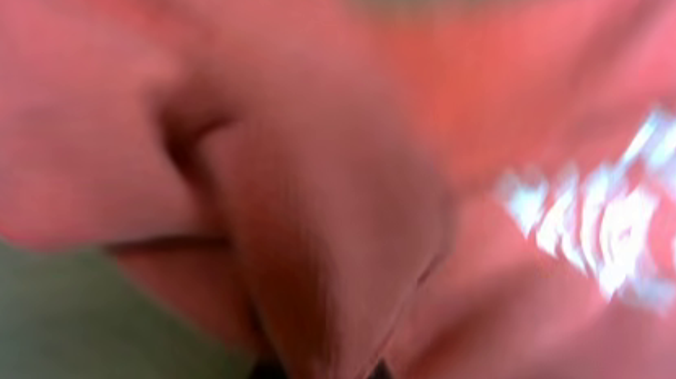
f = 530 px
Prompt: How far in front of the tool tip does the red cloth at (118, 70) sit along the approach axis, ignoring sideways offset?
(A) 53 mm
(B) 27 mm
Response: A

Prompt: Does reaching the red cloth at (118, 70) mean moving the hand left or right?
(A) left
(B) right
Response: A

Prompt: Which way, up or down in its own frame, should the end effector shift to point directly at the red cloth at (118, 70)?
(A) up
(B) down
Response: A

